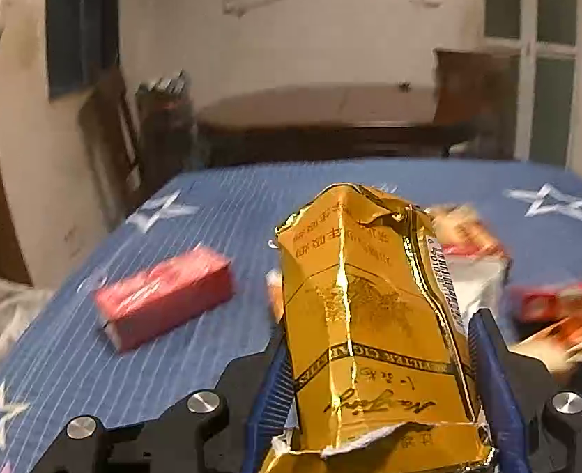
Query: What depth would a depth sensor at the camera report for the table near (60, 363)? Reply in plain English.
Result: The z-distance from the camera to the table near (60, 363) is 13.0 inches.
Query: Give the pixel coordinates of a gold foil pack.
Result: (372, 334)
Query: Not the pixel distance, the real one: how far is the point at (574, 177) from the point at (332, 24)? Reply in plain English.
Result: The real-world distance between the point at (574, 177) and the point at (332, 24) is approximately 69.3 inches.
